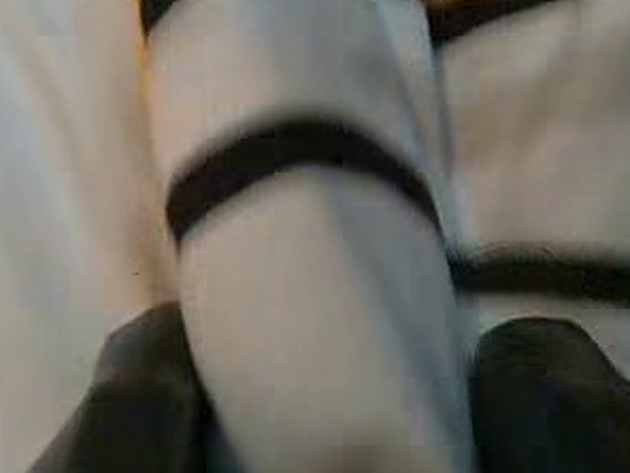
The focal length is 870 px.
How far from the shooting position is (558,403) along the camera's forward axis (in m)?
0.071

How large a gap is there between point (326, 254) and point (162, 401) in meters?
0.019

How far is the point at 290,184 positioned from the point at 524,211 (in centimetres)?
3.6

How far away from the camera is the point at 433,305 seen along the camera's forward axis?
8.1cm

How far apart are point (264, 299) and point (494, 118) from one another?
0.043 metres

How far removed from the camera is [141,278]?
106mm

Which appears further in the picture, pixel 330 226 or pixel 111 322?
pixel 111 322

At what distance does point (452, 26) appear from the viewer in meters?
0.106

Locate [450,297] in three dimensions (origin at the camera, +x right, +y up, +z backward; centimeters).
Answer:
(1.3, -0.6, -8.6)

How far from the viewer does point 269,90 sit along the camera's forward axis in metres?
0.083

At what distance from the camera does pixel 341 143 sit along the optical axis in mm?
83

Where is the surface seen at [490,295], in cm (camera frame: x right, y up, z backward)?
(2.0, -0.7, -10.0)

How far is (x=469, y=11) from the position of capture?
10.6cm

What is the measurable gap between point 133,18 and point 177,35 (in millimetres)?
24

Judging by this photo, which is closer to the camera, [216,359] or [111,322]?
[216,359]

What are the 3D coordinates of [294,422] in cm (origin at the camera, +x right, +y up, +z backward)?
(-0.2, -1.6, -7.3)

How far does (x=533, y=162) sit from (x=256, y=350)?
4.5 cm

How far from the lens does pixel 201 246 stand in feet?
0.263

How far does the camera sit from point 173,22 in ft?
0.296
